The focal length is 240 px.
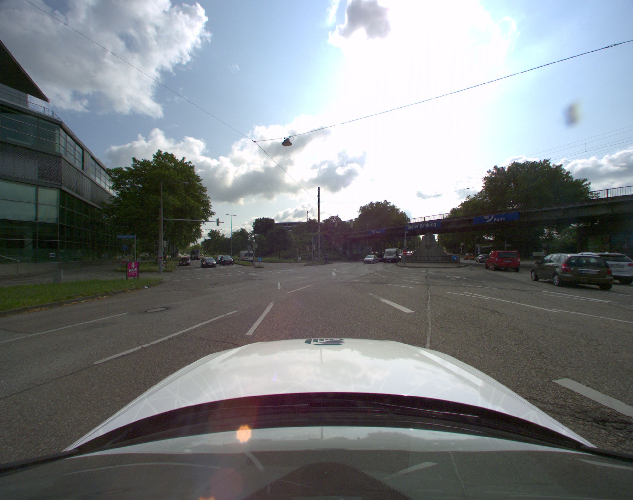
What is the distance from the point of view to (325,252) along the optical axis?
58.5 metres

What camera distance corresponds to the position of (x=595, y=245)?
84.6 feet

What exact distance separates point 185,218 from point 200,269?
11.7m

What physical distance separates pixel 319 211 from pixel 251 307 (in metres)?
34.9

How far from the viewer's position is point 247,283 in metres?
17.6

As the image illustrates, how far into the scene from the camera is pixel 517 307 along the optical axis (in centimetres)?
679

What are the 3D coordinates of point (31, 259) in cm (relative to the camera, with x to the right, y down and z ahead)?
(-7760, 283, 6348)

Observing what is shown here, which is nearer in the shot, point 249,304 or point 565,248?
point 249,304

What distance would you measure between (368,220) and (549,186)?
44.2m

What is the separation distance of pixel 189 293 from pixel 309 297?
7936 millimetres

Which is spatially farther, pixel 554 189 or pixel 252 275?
pixel 554 189

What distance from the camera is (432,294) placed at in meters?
9.13

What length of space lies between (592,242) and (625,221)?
16.7 ft

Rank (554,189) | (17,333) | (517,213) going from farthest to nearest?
(554,189) → (517,213) → (17,333)

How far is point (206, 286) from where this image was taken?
54.6 feet

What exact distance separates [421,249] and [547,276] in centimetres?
2842

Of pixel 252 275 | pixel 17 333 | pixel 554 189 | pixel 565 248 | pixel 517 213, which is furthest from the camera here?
pixel 554 189

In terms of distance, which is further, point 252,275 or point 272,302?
point 252,275

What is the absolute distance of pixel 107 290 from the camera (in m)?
13.4

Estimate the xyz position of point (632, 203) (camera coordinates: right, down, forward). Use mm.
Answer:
(28020, -3996, 21275)

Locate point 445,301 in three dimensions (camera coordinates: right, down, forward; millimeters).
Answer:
(4008, 1696, 7642)

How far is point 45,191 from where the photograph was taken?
26.4m

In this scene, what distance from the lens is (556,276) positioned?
438 inches
